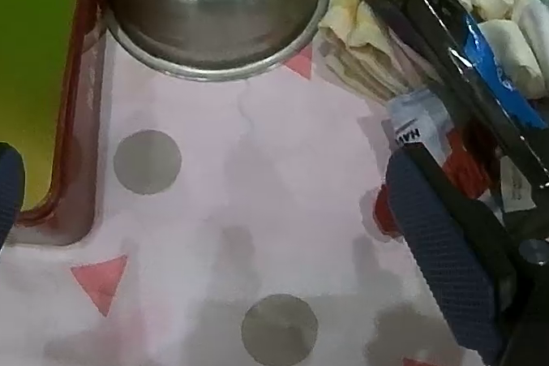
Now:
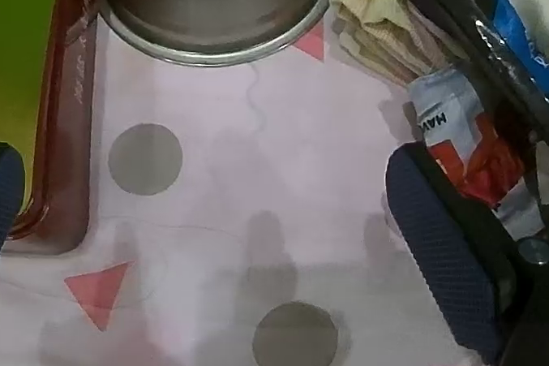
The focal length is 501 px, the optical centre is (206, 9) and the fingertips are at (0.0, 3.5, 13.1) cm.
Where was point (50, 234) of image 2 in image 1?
[60, 225]
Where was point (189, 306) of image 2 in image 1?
[184, 296]
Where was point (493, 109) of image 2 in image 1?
[463, 126]
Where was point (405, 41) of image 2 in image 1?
[385, 64]
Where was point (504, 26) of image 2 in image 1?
[475, 53]
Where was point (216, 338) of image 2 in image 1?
[209, 325]
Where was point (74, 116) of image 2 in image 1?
[85, 118]
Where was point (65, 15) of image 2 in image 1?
[81, 27]
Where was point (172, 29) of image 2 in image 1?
[174, 45]
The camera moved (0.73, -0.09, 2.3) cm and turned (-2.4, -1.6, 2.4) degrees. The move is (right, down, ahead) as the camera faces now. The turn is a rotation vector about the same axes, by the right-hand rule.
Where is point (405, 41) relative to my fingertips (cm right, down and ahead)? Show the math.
Match in image 1: (385, 64)
Lens distortion: too large to triangulate
Estimated depth ≈ 19.5 cm
Right of the camera ≈ 8.3 cm
Down from the camera ≈ 1.3 cm
Offset = (right, down, depth) - fingertips = (8.3, 1.3, 19.5) - (0.0, 3.5, 13.1) = (8.3, -2.2, 6.4) cm
If I closed now, would that point be between the fingertips? no
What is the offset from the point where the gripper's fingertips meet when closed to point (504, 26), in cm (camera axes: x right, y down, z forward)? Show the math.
Match in image 1: (475, 53)
Lens distortion: too large to triangulate
Estimated depth ≈ 17.4 cm
Right of the camera ≈ 11.9 cm
Down from the camera ≈ 0.7 cm
Offset = (right, down, depth) - fingertips = (11.9, 0.7, 17.4) - (0.0, 3.5, 13.1) = (11.9, -2.8, 4.3) cm
If I closed now, would that point be between the fingertips? no
